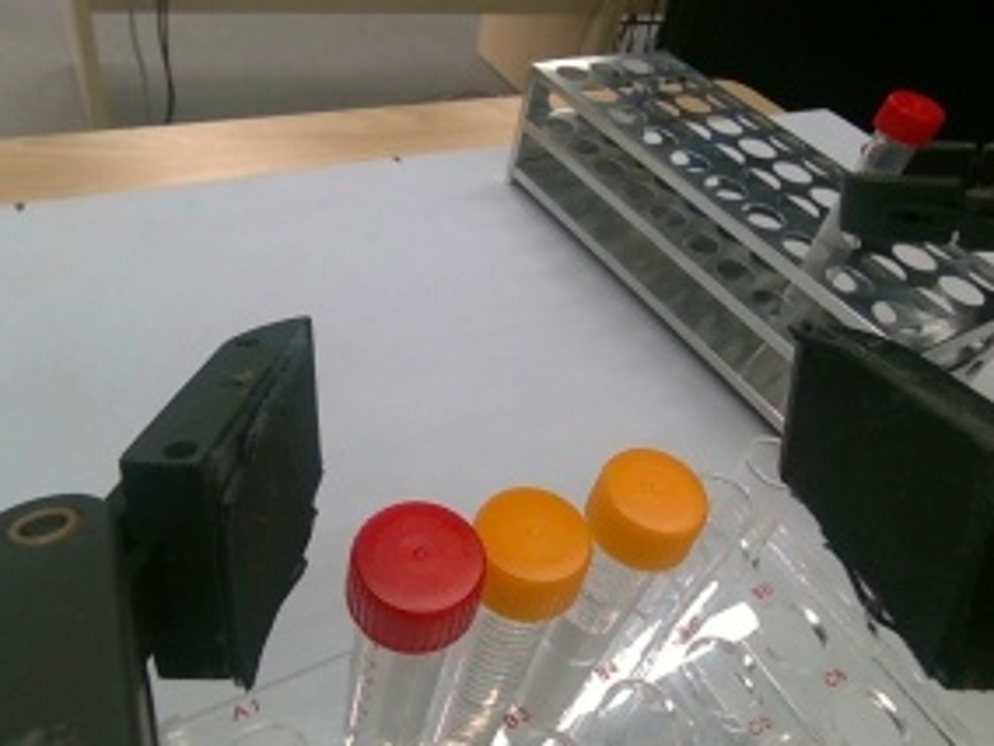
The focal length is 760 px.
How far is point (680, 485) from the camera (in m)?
0.141
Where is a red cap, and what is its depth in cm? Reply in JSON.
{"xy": [418, 569], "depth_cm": 11.2}
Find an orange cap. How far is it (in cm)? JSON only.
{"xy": [530, 523], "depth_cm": 12.9}
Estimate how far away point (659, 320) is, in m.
0.380
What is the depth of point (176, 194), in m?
0.390
